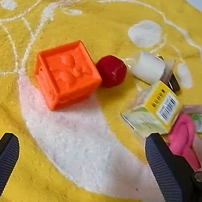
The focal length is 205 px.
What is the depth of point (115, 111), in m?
0.26
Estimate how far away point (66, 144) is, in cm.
22.3
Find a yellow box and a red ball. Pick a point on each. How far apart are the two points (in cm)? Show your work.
Yellow box: at (158, 111), depth ~ 21.1 cm
Red ball: at (112, 71), depth ~ 23.8 cm
Gap in the image plane ~ 6.5 cm
Depth gap = 23.8 - 21.1 = 2.7 cm
Total distance = sqrt(gap in the image plane**2 + depth gap**2) = sqrt(6.5**2 + 2.7**2) = 7.0 cm
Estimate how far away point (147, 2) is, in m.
0.36
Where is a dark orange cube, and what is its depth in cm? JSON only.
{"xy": [67, 75], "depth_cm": 20.3}
